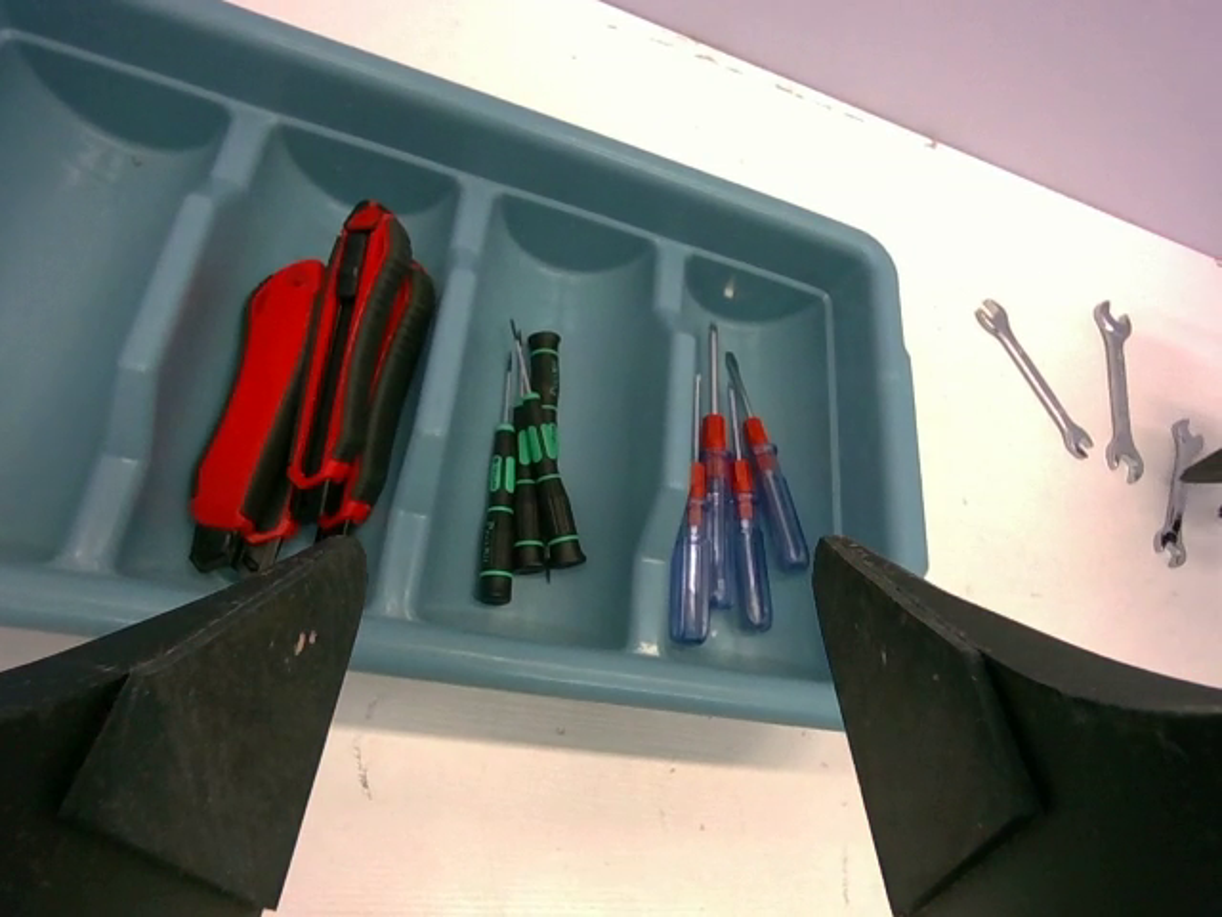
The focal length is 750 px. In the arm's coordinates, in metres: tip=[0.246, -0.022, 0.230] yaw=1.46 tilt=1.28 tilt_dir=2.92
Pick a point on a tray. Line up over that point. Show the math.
Tray: at (631, 673)
Where the gripper would land: (460, 654)
Error right in the image ≈ 0.071 m
Error up in the image ≈ -0.004 m
Image right, in the arm's axes = (cos(yaw), sin(yaw)) = (cos(1.46), sin(1.46)) = (0.111, 0.994)
Image up, in the arm's axes = (-sin(yaw), cos(yaw)) = (-0.994, 0.111)
Move = error right × image right + error up × image up = 0.071 × (0.111, 0.994) + (-0.004) × (-0.994, 0.111) = (0.012, 0.070) m
Goal = tip + move = (0.246, -0.022) + (0.012, 0.070) = (0.258, 0.048) m
Distance to move = √(0.012² + 0.070²) = 0.071 m
Lined up already (within 0.02 m)? 0.071 ≥ 0.02, so no
